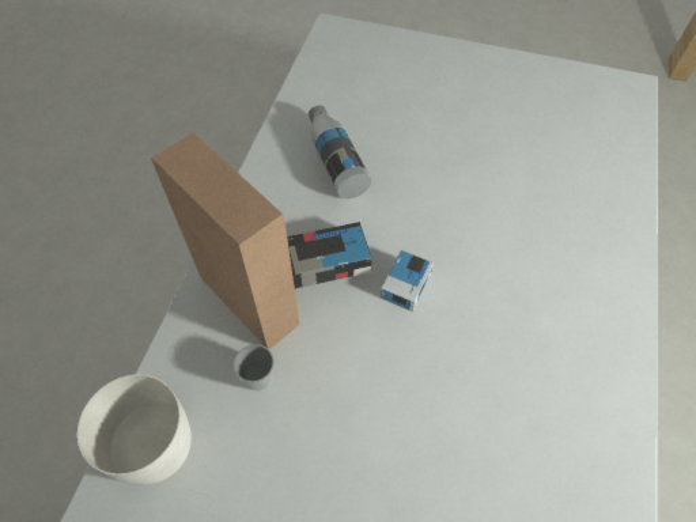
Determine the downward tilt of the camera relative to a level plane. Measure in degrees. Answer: About 58°
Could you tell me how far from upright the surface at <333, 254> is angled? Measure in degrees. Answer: About 90°
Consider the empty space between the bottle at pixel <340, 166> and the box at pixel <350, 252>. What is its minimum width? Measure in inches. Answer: About 2.7 in
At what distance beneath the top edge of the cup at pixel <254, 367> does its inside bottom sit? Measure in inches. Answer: About 1.7 in
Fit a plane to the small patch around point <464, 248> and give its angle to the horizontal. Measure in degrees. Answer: About 0°
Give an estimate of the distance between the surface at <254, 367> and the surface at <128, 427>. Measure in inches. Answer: About 6.4 in
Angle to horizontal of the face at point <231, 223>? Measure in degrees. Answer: About 1°
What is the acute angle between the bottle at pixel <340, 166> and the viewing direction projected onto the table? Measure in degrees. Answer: About 22°
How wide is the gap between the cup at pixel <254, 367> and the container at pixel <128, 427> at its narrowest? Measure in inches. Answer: About 2.7 in
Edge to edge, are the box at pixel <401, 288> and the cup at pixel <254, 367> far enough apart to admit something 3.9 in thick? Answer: Yep
